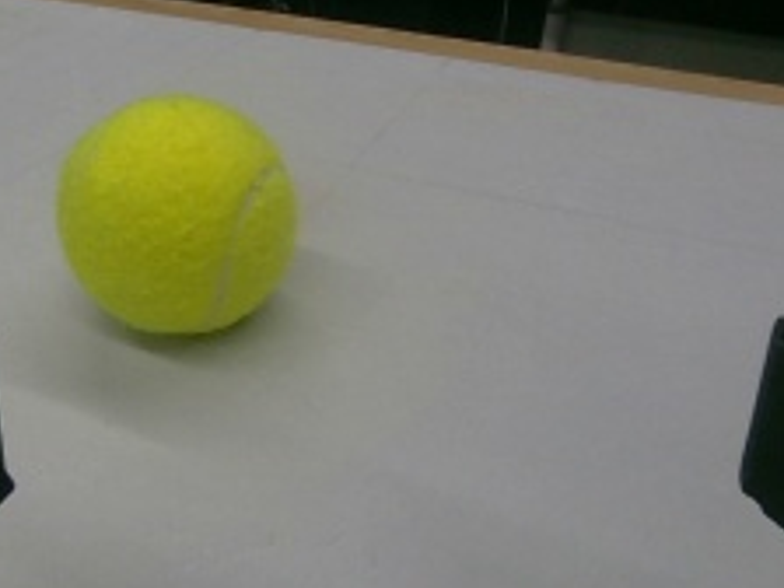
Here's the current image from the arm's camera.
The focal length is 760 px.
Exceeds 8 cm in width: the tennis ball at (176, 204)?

Nope

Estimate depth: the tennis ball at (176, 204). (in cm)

18.6

